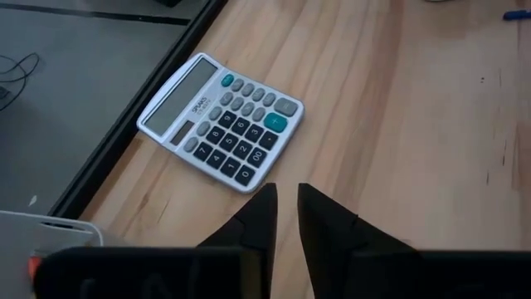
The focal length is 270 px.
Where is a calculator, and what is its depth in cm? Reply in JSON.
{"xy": [224, 120], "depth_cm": 28.4}
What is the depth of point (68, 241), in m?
0.259
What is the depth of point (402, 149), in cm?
25.4
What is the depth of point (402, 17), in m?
0.339
